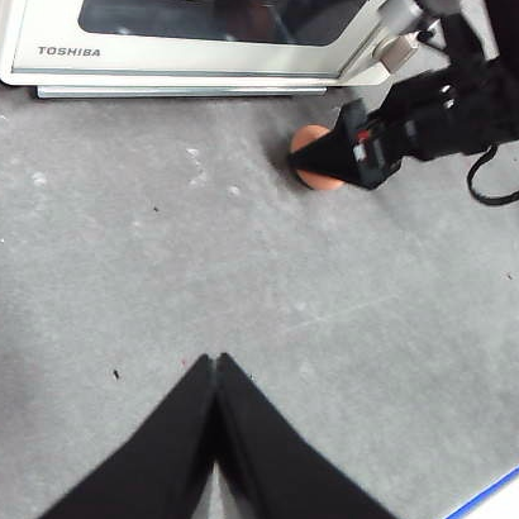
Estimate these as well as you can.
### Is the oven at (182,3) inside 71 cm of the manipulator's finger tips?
yes

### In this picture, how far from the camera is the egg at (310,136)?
47.0 cm

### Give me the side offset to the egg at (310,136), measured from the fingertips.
7.6 cm to the right

